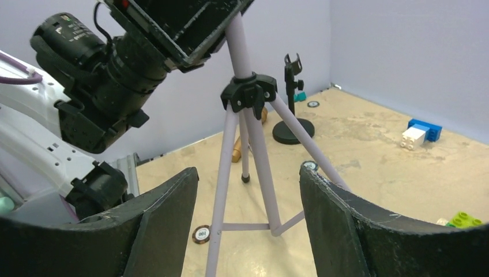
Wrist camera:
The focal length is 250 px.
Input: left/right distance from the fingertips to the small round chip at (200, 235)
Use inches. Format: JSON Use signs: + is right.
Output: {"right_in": -3.4}
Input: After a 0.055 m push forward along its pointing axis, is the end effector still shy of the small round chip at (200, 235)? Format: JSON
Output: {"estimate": true}
